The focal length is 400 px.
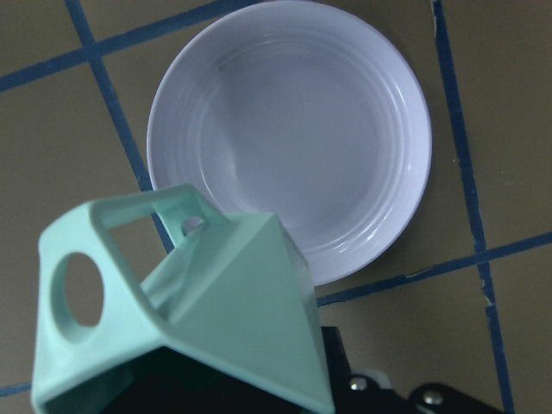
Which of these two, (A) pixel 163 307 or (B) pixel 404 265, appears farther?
(B) pixel 404 265

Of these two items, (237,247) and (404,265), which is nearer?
(237,247)

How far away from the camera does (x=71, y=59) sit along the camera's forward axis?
29.0 centimetres

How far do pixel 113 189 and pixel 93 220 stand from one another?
0.687ft

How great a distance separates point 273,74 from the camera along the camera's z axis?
0.289 metres

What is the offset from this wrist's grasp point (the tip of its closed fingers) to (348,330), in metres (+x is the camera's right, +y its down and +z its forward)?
(0.050, 0.050, 0.192)

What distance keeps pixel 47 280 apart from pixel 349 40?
23.7 centimetres

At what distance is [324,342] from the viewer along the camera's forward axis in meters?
0.142

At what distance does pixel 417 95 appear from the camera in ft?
0.897

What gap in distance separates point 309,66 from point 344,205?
10.8 centimetres

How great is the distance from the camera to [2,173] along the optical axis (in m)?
0.312

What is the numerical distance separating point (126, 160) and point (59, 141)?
0.052 metres

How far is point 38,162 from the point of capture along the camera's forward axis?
310 millimetres

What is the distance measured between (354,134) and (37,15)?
0.243 metres

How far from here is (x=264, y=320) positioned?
0.421ft

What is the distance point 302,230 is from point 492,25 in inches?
8.02

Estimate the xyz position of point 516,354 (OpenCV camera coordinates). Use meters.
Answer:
(0.215, 0.132, 0.360)

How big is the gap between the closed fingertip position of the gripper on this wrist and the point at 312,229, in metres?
0.166

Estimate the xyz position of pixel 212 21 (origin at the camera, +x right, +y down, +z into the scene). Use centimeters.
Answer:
(-4.7, -13.3, 28.4)

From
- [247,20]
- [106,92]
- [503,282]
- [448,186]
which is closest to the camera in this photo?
[247,20]

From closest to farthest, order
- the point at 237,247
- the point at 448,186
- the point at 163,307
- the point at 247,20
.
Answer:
the point at 163,307, the point at 237,247, the point at 247,20, the point at 448,186

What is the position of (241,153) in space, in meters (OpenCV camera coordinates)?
(-0.028, -0.042, 0.305)

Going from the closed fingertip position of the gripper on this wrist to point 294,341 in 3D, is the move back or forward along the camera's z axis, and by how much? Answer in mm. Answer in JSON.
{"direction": "back", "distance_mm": 30}

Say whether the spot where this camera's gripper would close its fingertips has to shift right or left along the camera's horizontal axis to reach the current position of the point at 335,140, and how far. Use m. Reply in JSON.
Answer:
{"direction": "right", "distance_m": 0.031}

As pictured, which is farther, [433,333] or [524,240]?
[433,333]

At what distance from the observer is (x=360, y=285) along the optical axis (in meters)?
0.340

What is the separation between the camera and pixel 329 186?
12.30 inches
